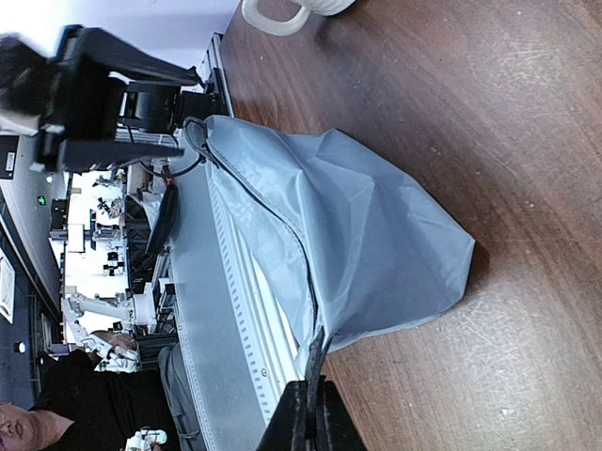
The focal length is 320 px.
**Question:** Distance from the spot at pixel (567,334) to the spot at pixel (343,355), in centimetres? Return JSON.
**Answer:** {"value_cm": 17.3}

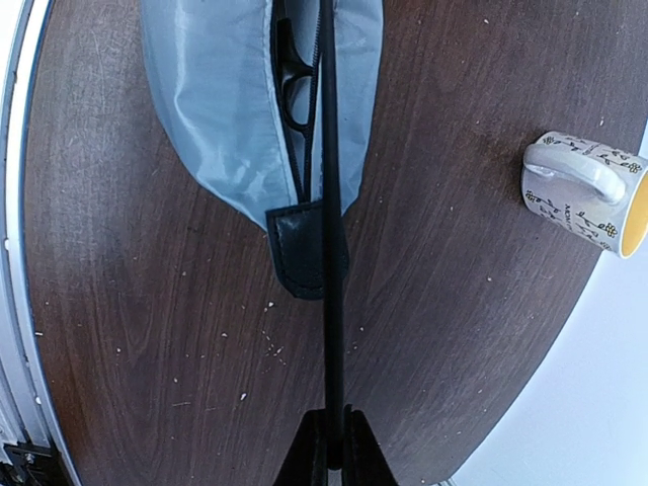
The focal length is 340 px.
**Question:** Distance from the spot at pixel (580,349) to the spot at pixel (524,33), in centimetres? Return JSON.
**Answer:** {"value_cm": 52.1}

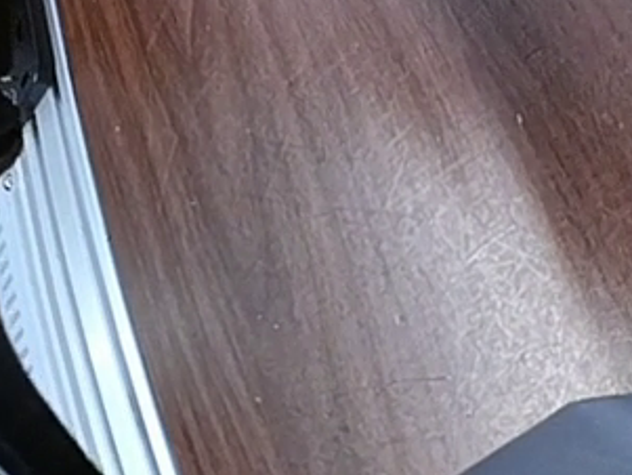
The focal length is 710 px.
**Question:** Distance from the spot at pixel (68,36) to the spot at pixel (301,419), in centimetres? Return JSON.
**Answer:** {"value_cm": 24.1}

